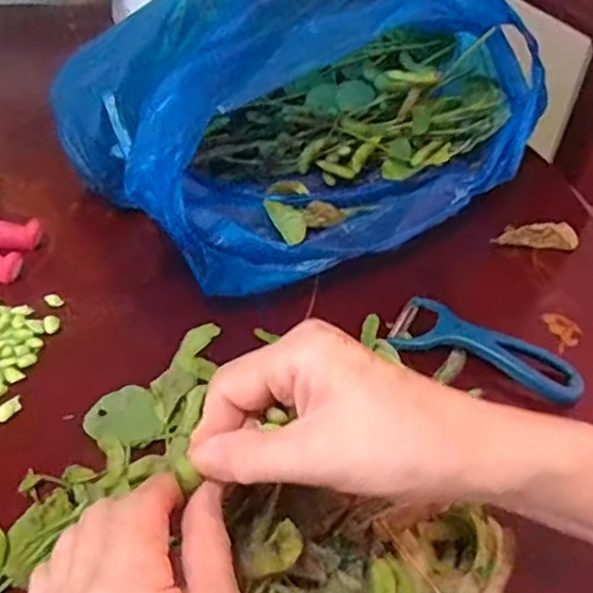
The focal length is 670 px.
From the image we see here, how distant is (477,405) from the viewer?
0.272 m

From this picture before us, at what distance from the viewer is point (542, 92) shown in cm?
65.4

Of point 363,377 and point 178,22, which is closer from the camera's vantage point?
point 363,377

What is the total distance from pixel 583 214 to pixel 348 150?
9.77 inches

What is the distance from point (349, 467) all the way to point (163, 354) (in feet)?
0.914

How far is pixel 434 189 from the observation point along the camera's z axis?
644 mm

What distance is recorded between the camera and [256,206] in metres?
0.609

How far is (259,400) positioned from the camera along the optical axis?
283 millimetres

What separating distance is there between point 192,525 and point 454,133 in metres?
0.531

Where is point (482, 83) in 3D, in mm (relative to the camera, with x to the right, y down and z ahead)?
(187, -215, 692)

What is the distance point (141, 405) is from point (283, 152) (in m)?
0.324

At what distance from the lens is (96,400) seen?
1.518 ft

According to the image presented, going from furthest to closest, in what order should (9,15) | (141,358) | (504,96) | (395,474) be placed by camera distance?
(9,15), (504,96), (141,358), (395,474)

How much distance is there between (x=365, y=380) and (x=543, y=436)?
77 mm

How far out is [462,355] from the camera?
52.6 cm

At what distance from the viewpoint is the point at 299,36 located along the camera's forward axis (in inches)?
23.60

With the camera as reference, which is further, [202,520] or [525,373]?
[525,373]

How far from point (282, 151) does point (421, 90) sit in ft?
0.479

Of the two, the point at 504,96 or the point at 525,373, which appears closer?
the point at 525,373

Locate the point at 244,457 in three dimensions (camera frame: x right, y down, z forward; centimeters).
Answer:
(-2.1, 6.5, 26.9)

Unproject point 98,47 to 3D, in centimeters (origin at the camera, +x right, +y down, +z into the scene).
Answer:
(-18.5, -23.1, 62.1)

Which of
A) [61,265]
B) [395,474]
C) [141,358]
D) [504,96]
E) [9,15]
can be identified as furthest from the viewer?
[9,15]

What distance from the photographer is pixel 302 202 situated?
0.626 meters
